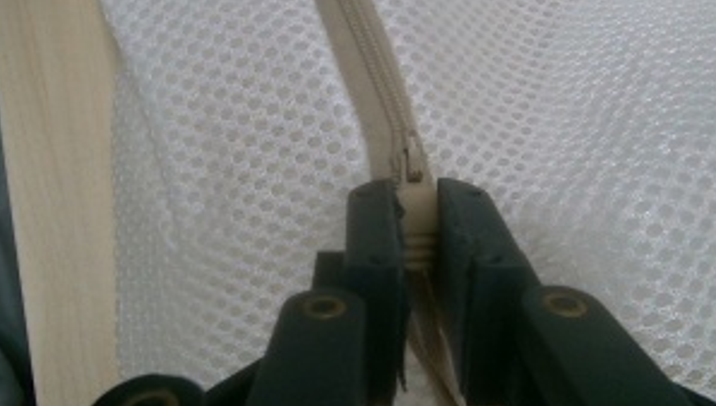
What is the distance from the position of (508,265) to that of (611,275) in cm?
3.4

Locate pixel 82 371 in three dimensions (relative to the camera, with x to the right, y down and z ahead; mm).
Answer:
(-83, 51, 160)

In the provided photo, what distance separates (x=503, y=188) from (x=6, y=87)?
0.576 ft

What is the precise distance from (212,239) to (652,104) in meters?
0.099

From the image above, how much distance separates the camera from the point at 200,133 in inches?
4.27

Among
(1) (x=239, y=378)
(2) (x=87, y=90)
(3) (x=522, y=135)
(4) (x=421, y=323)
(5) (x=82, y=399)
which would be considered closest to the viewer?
(1) (x=239, y=378)

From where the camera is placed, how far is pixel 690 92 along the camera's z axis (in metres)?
0.108

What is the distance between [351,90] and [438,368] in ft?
0.193

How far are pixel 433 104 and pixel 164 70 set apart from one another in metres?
0.060

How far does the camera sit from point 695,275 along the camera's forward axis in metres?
0.091

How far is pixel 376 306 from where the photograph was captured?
7.4cm

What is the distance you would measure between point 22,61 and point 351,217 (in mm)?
165

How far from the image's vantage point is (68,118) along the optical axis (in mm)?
180

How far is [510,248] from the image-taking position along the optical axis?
78 millimetres

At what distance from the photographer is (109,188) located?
17.3 cm

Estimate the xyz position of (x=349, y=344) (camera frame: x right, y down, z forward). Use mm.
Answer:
(-1, 17, 62)

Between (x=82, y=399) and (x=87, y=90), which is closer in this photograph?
(x=82, y=399)

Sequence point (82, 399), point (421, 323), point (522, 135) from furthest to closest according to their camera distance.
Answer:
point (82, 399) → point (522, 135) → point (421, 323)

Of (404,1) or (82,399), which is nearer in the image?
(404,1)

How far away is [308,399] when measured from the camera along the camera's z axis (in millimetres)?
55

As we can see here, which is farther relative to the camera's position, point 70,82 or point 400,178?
point 70,82

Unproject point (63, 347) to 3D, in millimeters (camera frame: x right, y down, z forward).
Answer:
(-90, 44, 162)

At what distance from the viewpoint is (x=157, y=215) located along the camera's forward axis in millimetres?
112
